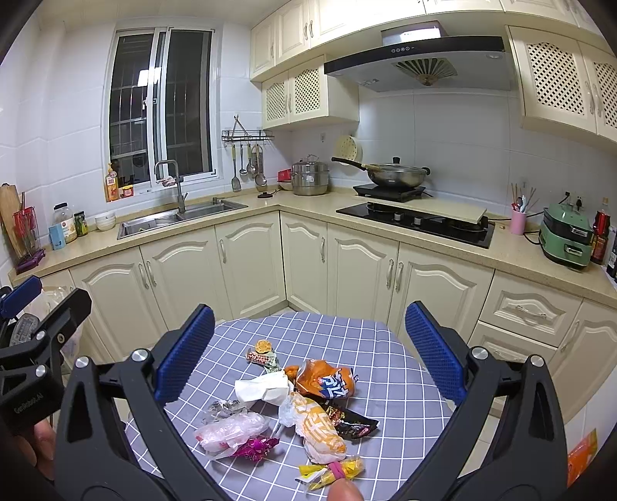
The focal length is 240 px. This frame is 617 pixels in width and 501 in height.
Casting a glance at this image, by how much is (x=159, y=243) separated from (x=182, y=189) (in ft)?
2.300

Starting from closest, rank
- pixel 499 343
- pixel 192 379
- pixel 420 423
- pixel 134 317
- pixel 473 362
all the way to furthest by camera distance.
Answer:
pixel 473 362 < pixel 420 423 < pixel 192 379 < pixel 499 343 < pixel 134 317

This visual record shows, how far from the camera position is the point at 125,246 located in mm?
882

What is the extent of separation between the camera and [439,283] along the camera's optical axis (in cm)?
81.0

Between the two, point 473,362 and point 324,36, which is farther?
point 324,36

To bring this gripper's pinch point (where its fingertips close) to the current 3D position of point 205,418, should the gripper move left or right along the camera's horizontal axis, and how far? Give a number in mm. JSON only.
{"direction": "left", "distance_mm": 177}

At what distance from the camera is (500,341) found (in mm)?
629

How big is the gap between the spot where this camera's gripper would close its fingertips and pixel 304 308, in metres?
1.496

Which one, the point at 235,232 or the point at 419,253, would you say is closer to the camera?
the point at 419,253

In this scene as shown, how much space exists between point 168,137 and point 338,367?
1.821 m

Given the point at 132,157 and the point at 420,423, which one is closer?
the point at 420,423

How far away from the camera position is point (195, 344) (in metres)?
0.086

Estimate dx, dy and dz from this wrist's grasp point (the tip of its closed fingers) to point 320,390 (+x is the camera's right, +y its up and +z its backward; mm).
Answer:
(15, -202, -188)

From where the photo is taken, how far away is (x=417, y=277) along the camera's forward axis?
34.78 inches

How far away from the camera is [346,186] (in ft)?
5.737

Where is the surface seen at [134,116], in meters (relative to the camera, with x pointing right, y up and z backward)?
(-1.289, 0.891, -1.208)

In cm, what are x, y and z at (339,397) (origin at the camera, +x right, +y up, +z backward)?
(4.4, -24.6, -30.7)

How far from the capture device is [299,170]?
65.14 inches

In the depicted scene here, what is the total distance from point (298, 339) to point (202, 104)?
72.08 inches

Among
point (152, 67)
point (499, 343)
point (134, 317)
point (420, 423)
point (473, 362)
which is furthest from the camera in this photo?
point (152, 67)

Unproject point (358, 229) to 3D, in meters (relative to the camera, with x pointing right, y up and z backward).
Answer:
(0.211, 0.040, -1.048)

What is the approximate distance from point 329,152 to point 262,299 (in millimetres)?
1206

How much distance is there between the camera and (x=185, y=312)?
3.850 ft

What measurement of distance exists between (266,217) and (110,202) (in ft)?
3.692

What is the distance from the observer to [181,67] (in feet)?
4.235

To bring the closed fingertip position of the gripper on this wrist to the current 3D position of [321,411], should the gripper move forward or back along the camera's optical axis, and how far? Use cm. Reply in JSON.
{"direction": "forward", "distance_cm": 15.1}

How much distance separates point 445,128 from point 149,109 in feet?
6.447
